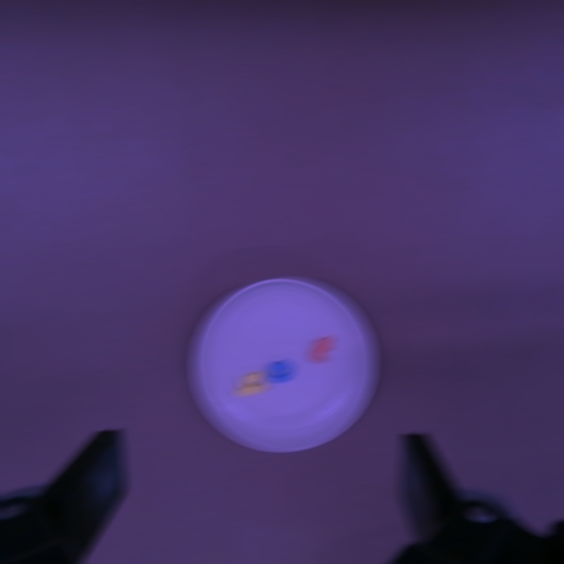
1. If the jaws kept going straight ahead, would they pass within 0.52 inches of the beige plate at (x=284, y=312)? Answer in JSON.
{"result": false}
